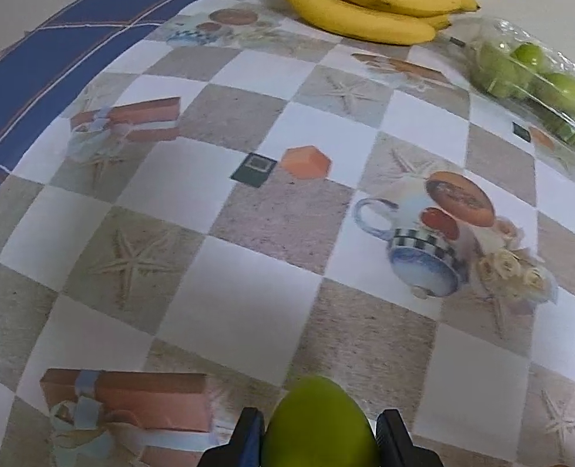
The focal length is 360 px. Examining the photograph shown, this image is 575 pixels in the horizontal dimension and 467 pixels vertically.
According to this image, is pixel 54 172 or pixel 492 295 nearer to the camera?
pixel 492 295

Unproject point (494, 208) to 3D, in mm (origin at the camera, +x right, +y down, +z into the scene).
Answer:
(143, -24, 224)

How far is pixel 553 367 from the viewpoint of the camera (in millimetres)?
167

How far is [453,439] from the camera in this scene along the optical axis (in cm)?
14.5

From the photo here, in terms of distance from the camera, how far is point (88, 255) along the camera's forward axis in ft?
0.611

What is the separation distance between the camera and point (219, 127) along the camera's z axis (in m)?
0.241

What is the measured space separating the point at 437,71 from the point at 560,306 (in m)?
0.249

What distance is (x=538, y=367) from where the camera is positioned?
0.547 ft

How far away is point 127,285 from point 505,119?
33.6 centimetres

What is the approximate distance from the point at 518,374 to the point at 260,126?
0.227 metres

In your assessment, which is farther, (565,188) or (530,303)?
(565,188)

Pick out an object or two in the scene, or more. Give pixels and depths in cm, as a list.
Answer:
- smooth oval green fruit [320,456]: 8.9 cm

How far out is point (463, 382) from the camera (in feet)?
0.528

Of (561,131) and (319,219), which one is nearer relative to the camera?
(319,219)

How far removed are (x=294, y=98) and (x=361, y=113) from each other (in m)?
0.050

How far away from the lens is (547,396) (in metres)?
0.157

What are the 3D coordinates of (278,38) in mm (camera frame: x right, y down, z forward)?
(-12, -192, 315)

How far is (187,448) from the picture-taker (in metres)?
0.138
